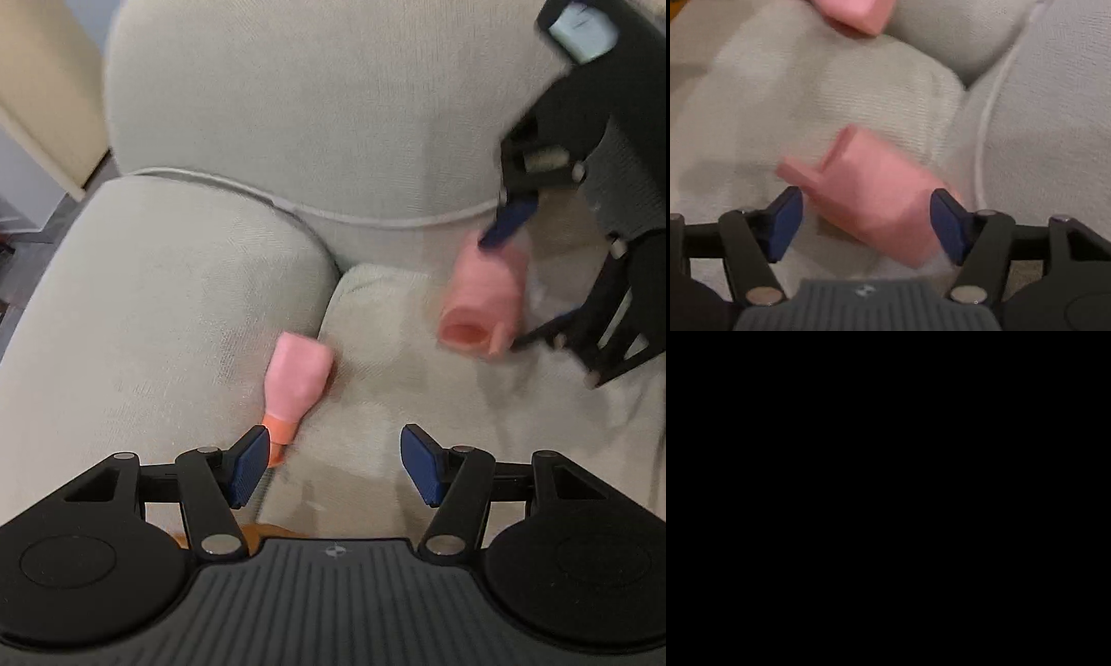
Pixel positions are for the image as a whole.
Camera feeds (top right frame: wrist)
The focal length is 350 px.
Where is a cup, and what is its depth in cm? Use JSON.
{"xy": [877, 195], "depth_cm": 19.4}
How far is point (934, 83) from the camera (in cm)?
29.6
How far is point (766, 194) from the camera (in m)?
0.226
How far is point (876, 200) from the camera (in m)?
0.193
